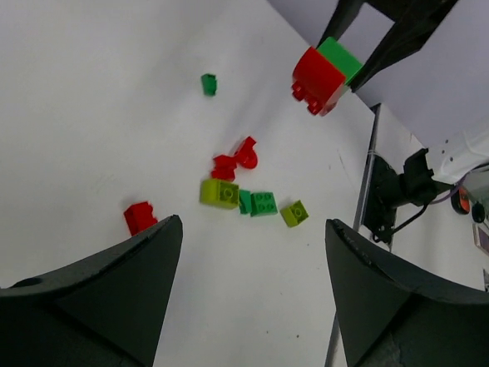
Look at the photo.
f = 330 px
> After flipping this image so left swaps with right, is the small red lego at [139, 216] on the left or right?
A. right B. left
A. right
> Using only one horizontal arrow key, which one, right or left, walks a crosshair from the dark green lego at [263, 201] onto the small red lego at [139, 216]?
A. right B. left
B. left
